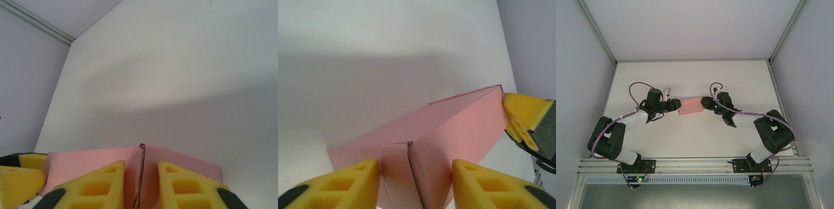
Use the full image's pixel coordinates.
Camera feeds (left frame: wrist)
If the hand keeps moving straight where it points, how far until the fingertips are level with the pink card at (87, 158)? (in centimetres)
2.6 cm.
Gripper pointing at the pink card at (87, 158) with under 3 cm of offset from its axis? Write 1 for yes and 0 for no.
0
